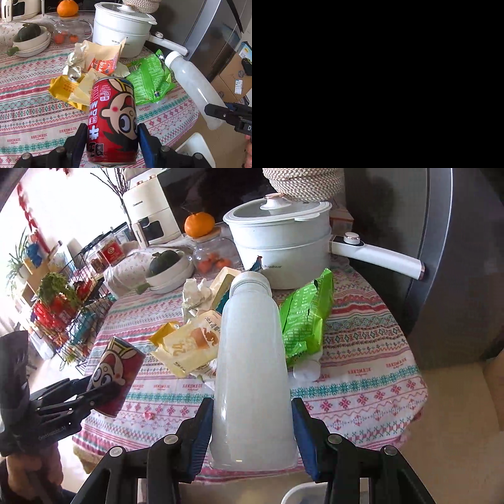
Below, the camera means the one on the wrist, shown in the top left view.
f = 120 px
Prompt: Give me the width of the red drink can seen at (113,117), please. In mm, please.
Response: 45 millimetres

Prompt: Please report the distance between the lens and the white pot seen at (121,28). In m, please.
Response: 0.332 metres

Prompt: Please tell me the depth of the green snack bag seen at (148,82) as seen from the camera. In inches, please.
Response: 12.3 inches

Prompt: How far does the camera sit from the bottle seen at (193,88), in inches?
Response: 6.7 inches

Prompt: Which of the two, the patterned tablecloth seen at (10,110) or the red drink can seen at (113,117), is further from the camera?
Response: the patterned tablecloth

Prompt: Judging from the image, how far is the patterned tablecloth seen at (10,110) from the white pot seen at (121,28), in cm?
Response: 40.0 centimetres

